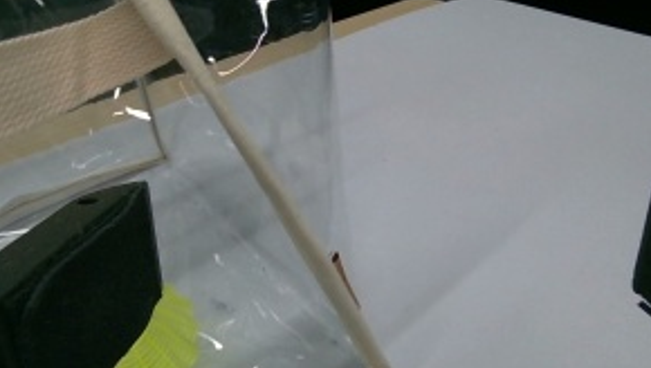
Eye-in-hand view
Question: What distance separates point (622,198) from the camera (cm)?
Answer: It's 30.3 cm away.

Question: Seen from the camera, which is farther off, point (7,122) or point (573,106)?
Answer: Farther: point (573,106)

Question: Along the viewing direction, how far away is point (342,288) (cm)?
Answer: It's about 19.8 cm away.

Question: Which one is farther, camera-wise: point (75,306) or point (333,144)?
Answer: The more distant is point (333,144).

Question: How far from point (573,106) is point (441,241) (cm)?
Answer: About 21.2 cm, straight-line.

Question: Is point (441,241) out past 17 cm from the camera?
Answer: yes

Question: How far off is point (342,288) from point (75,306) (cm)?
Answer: Around 13.7 cm, point to point.

